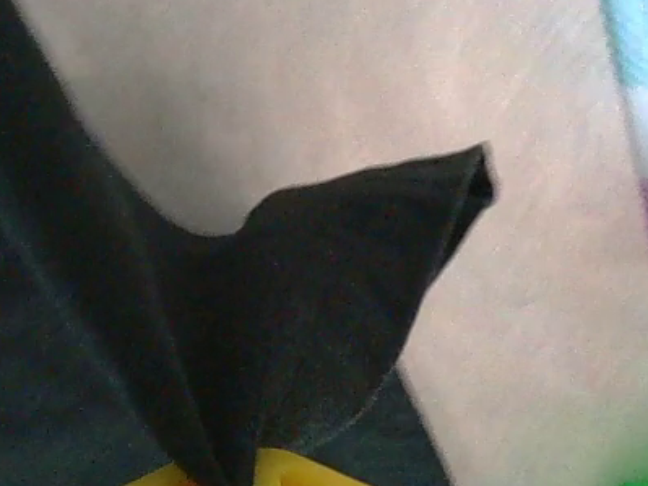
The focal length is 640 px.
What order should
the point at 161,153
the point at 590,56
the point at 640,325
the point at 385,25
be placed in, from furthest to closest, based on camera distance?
1. the point at 640,325
2. the point at 590,56
3. the point at 385,25
4. the point at 161,153

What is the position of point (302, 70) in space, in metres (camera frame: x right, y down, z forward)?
(-0.010, -0.077, 0.287)

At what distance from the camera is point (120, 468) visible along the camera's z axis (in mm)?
277

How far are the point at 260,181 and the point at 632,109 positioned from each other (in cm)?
29.2

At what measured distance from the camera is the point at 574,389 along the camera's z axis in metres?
0.528

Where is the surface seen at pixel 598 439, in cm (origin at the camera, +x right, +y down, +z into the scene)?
(23.5, 17.1, 58.4)

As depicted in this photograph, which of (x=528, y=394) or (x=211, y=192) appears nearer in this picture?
(x=211, y=192)

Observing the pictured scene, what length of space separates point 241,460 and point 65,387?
19.8 centimetres

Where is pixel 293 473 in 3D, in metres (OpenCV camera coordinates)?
(-0.004, 0.029, 0.081)

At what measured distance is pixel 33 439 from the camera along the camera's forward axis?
0.251 meters

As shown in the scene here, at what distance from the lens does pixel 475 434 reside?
0.465 meters

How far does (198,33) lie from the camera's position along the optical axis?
25.2cm

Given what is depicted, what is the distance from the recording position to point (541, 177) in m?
0.418

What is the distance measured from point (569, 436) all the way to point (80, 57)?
48.9cm

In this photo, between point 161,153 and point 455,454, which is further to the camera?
point 455,454

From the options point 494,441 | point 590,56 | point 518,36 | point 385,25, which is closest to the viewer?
point 385,25

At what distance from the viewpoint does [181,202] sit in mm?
269

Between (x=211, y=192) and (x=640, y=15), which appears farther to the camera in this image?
(x=640, y=15)

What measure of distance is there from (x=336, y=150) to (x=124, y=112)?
0.359 ft

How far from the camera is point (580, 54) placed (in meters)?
0.403

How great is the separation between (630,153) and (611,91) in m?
0.059

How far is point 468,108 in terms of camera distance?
0.359 m

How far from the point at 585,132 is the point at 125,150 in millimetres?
307
